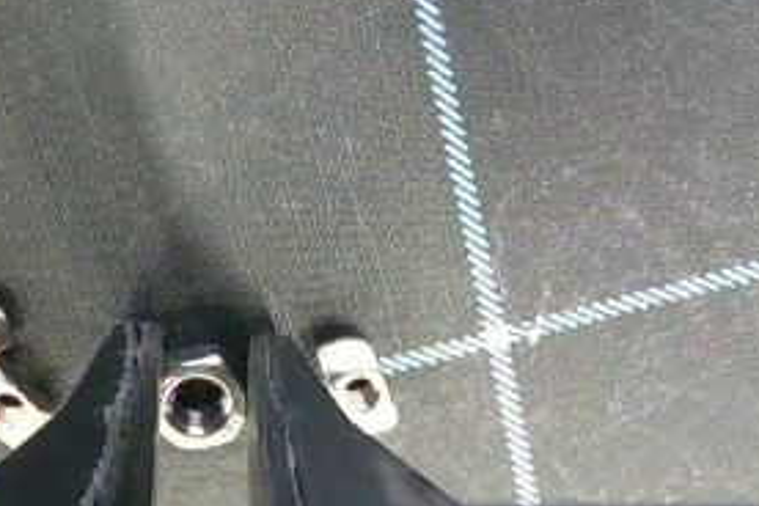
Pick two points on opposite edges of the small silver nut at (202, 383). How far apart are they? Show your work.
Actual size: about 1.5 cm
Edge pixels: (202, 347), (202, 449)
Size in pixels = 449 - 347 = 102 px
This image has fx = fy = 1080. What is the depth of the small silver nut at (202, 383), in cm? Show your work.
Depth = focal length * actual size / size in pixels = 1080 * 1.5 / 102 = 15.9 cm
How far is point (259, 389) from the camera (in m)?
0.124
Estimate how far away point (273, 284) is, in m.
0.150
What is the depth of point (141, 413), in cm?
11.2
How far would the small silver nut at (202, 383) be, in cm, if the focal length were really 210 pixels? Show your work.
Depth = focal length * actual size / size in pixels = 210 * 1.5 / 102 = 3.1 cm
